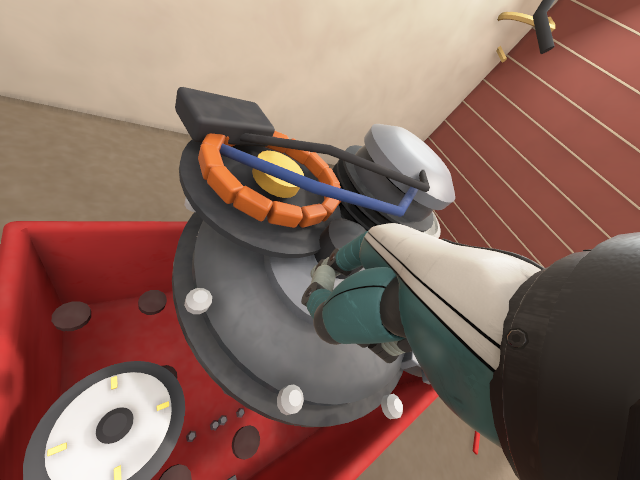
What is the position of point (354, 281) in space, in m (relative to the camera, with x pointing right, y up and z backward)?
(0.014, -0.017, -0.098)

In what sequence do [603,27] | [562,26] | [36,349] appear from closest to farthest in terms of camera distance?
[36,349] < [603,27] < [562,26]

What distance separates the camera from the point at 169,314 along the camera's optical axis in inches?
37.51

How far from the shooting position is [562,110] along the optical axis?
192.6 cm

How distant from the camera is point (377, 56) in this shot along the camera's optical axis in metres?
1.716

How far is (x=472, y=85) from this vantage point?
2.341 metres

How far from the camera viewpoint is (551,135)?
197.7 centimetres

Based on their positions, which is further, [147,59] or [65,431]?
[147,59]

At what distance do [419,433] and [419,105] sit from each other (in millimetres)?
2537

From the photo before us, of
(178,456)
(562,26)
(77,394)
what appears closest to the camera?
(77,394)

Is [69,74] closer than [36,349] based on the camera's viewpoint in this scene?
No

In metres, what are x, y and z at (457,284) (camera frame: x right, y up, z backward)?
(0.036, -0.012, -0.063)

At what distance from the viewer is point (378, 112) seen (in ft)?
7.076

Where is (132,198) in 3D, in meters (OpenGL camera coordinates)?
(-0.922, 0.204, -1.188)

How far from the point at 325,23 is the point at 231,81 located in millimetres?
652

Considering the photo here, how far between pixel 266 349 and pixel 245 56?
163.4 cm

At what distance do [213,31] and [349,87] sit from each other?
97.3cm

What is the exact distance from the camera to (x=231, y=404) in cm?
89.1

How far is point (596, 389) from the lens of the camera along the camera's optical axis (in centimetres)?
3.1

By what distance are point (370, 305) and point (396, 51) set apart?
2.220 metres

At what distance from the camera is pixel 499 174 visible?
2.261 meters

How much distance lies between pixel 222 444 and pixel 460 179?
9.203 feet
